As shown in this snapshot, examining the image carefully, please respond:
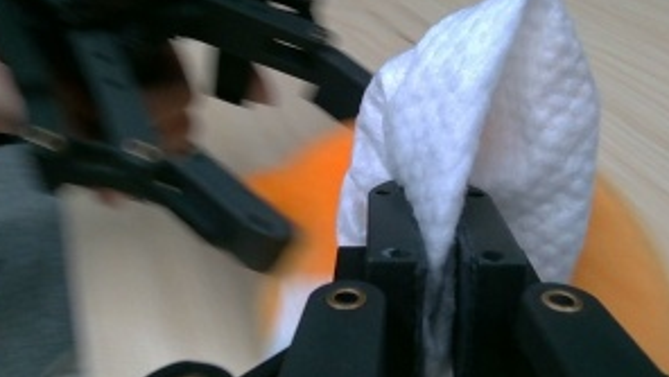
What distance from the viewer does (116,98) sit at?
0.142 m

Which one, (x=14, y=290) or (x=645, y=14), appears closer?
(x=645, y=14)

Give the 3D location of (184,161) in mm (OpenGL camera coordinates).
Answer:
(-39, 7, -133)

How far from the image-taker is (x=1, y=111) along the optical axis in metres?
0.191

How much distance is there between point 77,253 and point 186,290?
0.073m

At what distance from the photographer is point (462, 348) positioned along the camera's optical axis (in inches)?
2.96

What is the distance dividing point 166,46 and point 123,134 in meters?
0.068

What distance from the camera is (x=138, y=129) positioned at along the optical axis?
137 mm

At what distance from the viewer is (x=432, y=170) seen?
0.267 ft

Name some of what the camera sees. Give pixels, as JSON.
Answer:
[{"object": "white wipe", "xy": [496, 125]}]

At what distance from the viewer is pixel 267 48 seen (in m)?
0.179

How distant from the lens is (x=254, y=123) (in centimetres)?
33.4

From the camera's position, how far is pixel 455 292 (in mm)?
82

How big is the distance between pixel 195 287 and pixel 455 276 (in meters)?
0.190

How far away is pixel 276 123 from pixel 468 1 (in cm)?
20.9

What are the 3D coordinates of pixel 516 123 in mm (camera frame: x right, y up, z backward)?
(35, 12, -90)

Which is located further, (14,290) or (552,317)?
(14,290)

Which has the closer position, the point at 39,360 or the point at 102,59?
the point at 102,59
